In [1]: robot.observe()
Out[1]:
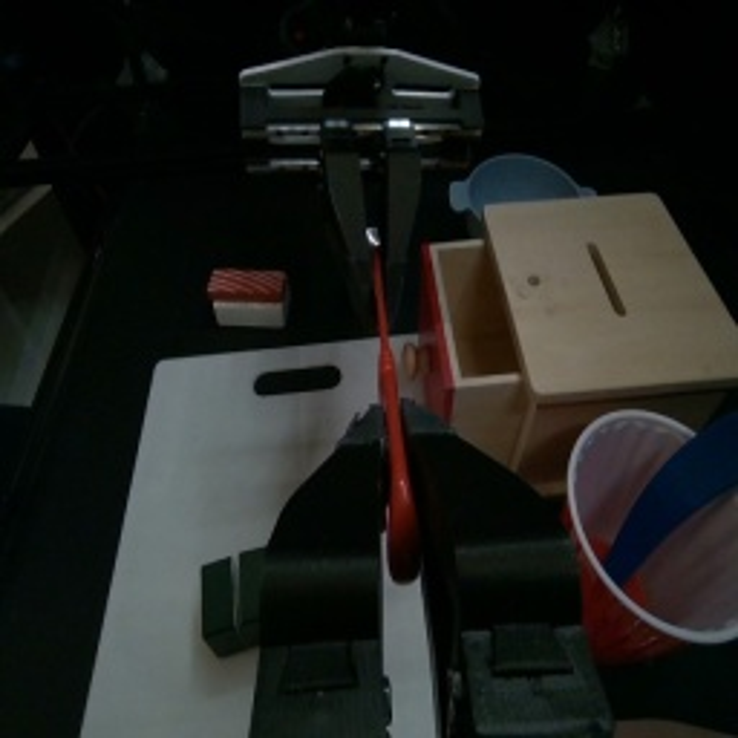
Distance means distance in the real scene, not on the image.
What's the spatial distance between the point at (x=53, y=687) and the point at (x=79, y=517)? 8.7 centimetres
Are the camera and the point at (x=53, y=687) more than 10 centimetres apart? yep
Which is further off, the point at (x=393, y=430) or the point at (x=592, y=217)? the point at (x=592, y=217)
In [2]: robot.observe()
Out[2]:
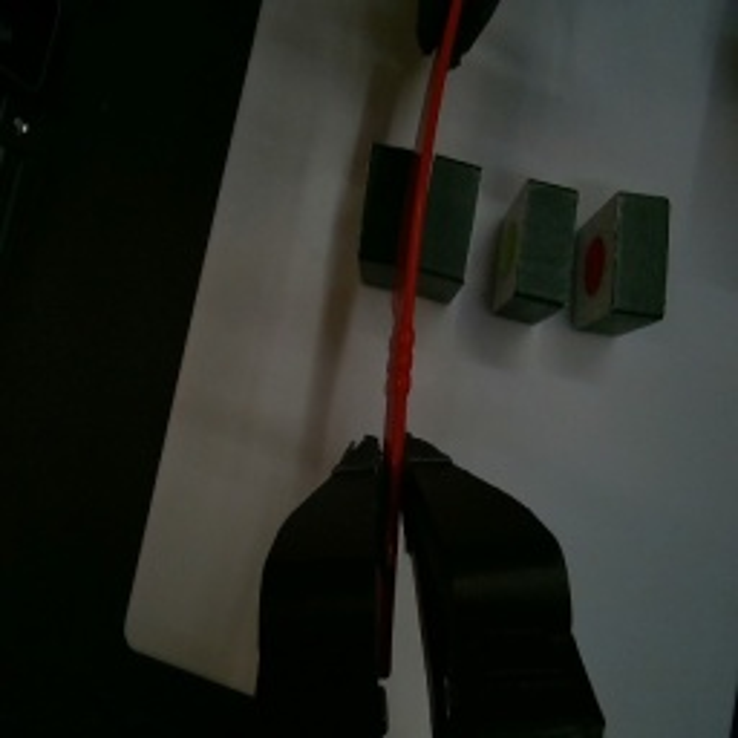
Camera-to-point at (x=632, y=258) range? 16.6 centimetres
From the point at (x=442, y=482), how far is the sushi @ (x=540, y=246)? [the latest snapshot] 10.7 centimetres
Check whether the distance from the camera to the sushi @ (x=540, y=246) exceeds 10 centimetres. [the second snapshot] yep
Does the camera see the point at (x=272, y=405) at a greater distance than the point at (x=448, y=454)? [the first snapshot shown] yep
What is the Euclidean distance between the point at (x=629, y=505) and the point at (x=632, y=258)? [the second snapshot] 8.8 centimetres
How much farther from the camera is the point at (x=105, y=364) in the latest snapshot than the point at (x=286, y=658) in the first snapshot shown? 14.4 centimetres
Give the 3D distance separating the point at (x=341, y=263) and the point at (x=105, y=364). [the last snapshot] 11.9 centimetres
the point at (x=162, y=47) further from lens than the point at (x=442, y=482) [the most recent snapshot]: yep
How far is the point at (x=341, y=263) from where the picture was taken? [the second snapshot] 21.4 centimetres
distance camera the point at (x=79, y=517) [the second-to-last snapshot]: 33.2 centimetres
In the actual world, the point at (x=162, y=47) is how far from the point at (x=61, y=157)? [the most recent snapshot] 6.5 centimetres
